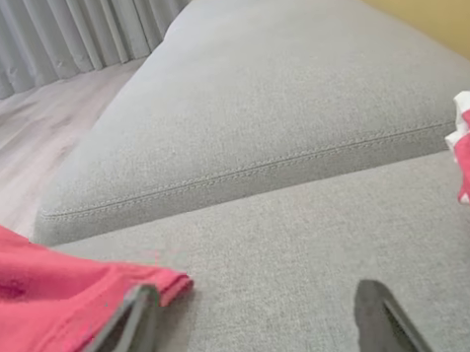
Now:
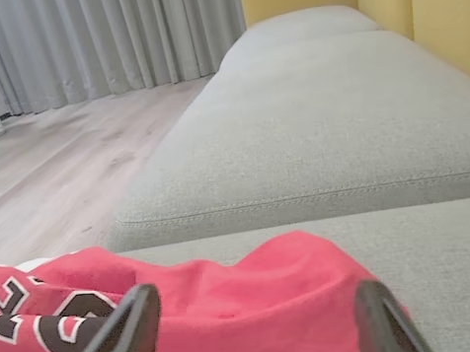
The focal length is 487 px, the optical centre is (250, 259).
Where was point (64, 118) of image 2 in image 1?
[11, 109]
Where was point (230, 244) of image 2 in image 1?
[149, 231]
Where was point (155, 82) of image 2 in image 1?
[104, 63]
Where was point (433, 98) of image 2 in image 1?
[377, 53]
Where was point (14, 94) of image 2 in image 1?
out of view
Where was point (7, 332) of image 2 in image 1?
moved
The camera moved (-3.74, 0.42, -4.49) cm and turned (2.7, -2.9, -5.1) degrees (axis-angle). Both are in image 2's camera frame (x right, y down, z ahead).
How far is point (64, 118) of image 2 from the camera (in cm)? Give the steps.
Same point in image 1: (11, 109)
Lens distortion: small
Corrected for the turn = (11, 109) rotated by (-2.7, 2.9, 5.1) degrees = (57, 118)
Shift in x = 57 - 64 = -7 px, too small to triangulate
Depth ≈ 323.6 cm
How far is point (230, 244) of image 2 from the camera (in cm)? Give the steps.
Same point in image 1: (149, 231)
Lens distortion: small
Corrected for the turn = (149, 231) rotated by (-2.7, 2.9, 5.1) degrees = (176, 246)
Shift in x = 176 - 230 = -54 px
Pixels from centre = 176 - 250 = -74 px
Depth = (focal length · move right - pixels from centre · move ahead) / shift = (487 · (-3.74) - (-74) · (-4.49)) / (-54) = (-1821.38 - 332.26) / (-54) = -2153.64 / (-54) = 39.9 cm
